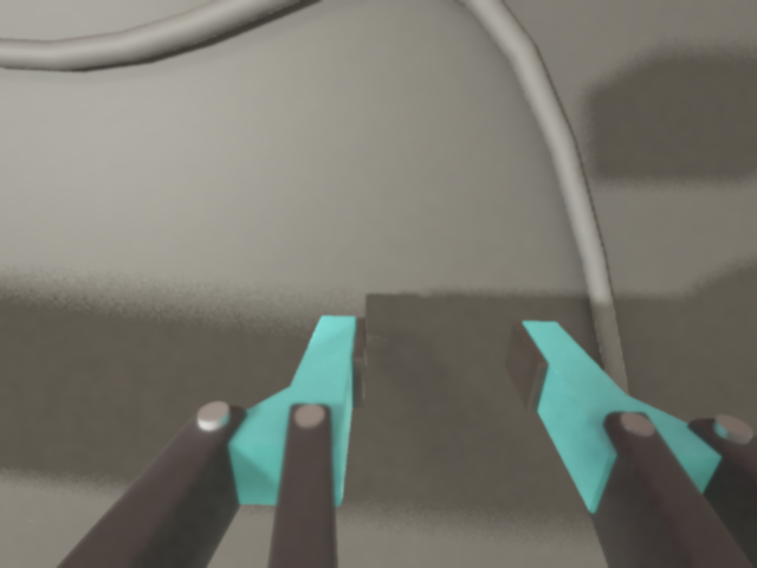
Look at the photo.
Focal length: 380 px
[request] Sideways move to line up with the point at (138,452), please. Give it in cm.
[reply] Left: 9.9 centimeters
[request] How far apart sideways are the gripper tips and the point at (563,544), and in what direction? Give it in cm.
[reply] Right: 6.1 centimeters
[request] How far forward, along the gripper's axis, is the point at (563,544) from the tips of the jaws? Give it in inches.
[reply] 0.7 inches
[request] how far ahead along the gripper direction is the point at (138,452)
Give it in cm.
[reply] 1.5 centimeters
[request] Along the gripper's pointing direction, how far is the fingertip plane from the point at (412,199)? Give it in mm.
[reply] 17 millimeters
